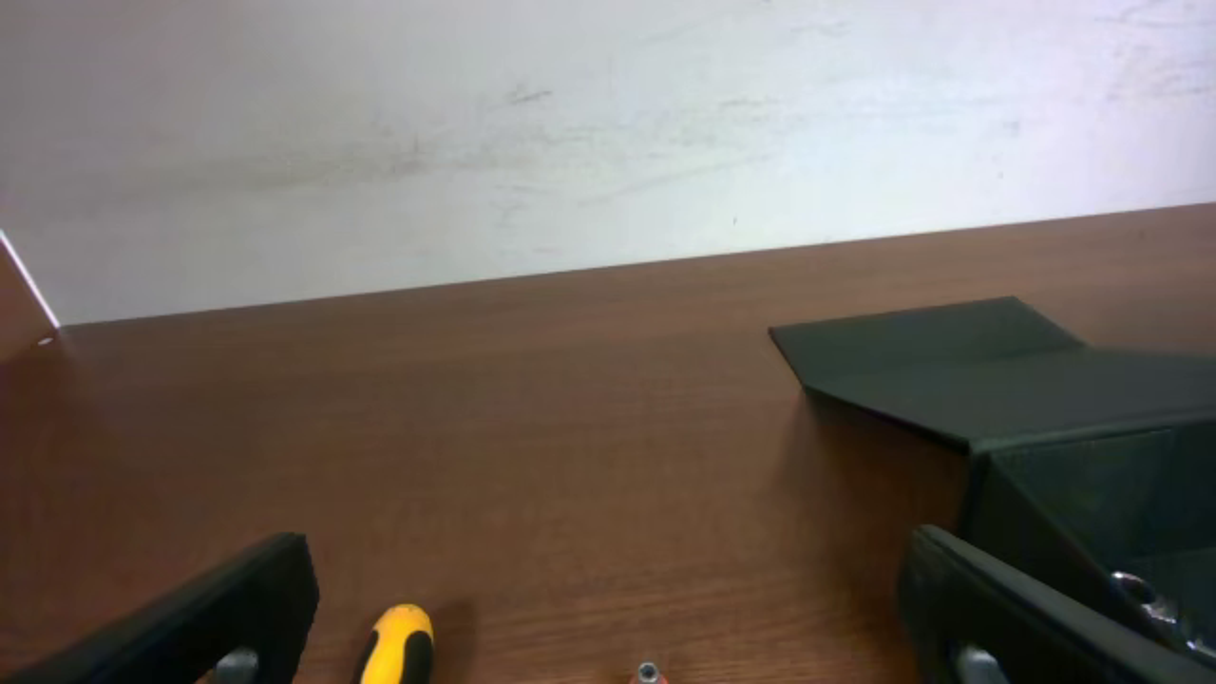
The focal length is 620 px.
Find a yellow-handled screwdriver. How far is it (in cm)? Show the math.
Pixel: (399, 652)
Opposite edges: (369, 644), (432, 644)
Span in pixels = 432 - 369 = 63 px
Physical span ≈ 2.4 cm
Distance from the camera = focal length × physical span / span in pixels = 620 × 2.4 / 63 = 23.6 cm
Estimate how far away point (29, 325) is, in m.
0.598
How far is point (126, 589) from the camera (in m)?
0.317
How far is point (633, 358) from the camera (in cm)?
47.5
